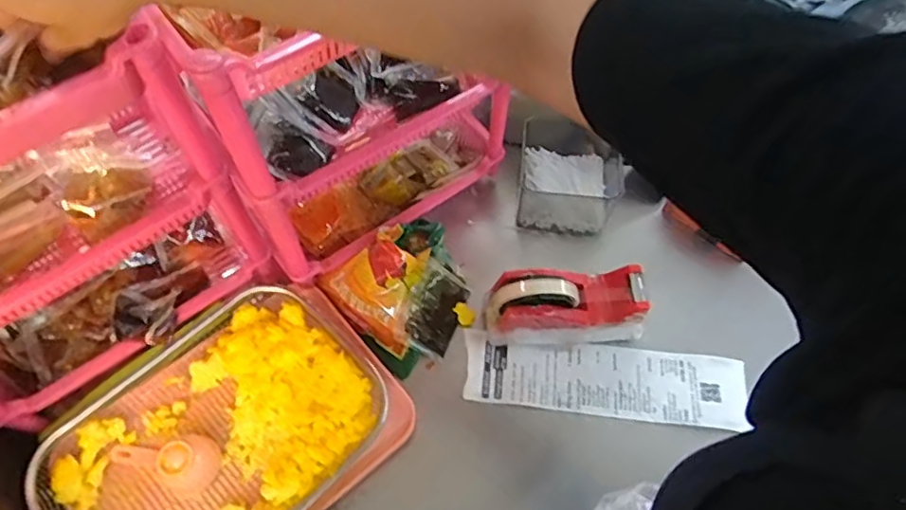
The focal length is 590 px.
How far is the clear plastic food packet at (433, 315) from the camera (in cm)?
63.7
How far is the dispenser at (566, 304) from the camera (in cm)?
61.1
